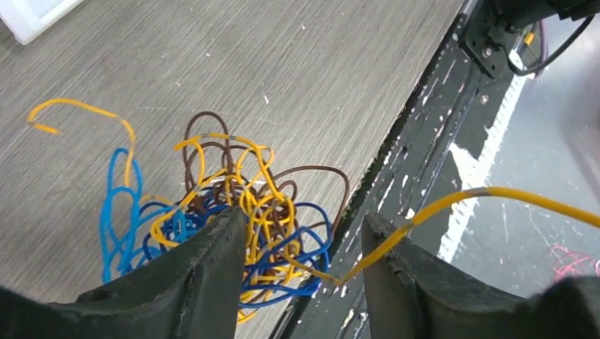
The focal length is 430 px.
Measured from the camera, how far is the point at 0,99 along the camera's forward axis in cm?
26.2

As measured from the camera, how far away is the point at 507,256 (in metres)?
0.487

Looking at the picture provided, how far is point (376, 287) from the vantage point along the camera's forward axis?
11.1 cm

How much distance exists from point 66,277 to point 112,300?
0.241 m

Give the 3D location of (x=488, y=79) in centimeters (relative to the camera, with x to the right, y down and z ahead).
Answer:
(22.2, -10.7, 50.0)

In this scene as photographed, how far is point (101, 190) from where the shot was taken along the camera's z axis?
0.287 meters

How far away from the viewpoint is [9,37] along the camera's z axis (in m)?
0.267

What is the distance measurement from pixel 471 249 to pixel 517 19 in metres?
0.277

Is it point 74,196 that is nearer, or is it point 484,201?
point 74,196

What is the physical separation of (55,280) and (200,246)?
215mm

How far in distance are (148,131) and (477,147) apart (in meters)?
0.352

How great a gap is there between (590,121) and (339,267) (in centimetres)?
48.5

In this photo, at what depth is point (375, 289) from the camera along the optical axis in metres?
0.114

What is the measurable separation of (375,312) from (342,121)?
289 millimetres

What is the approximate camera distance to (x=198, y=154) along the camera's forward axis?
0.317 metres

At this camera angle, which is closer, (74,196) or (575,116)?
(74,196)

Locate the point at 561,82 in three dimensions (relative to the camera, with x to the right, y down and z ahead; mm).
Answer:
(365, -122, 586)

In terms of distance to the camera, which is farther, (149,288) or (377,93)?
(377,93)

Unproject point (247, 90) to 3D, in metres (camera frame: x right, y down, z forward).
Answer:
(-0.042, -0.063, 0.347)

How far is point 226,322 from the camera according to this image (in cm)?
11.7

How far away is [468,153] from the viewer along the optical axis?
471mm

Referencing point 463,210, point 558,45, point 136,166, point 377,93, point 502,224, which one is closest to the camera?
point 136,166

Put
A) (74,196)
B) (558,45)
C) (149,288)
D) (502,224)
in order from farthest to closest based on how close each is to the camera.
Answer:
(558,45)
(502,224)
(74,196)
(149,288)
